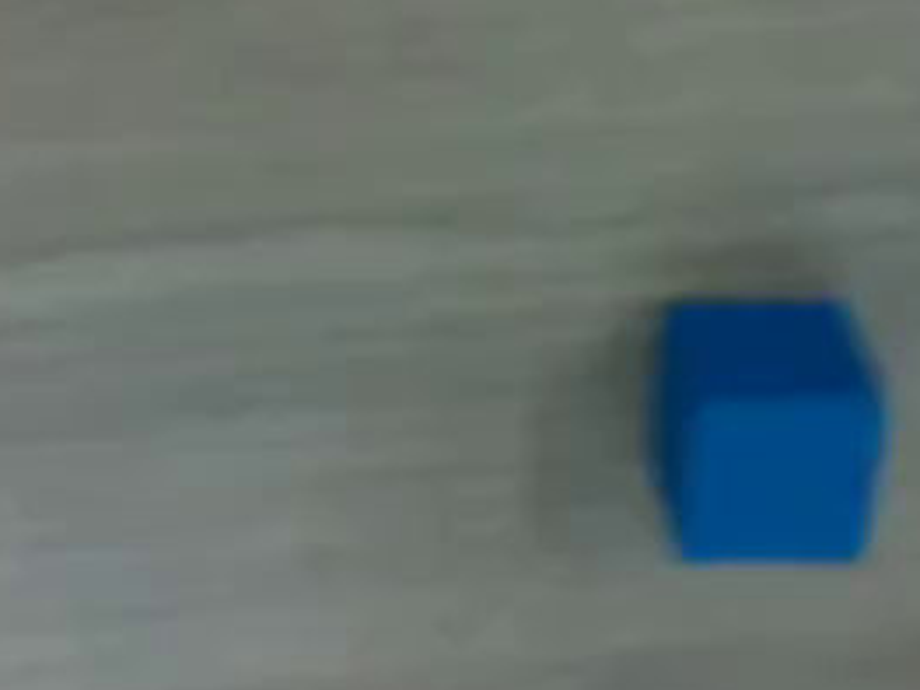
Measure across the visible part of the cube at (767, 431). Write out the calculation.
Real size ≈ 3.5 cm
Endpoints: (767, 299), (767, 562)
Size in pixels = 562 - 299 = 263 px
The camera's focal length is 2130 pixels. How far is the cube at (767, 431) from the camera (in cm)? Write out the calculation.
Depth = focal length × real size / size in pixels = 2130 × 3.5 / 263 = 28.3 cm
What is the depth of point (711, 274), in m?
0.287
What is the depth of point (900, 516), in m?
0.309
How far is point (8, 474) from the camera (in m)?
0.292
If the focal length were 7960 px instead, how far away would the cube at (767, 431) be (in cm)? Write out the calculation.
Depth = focal length × real size / size in pixels = 7960 × 3.5 / 263 = 105.9 cm
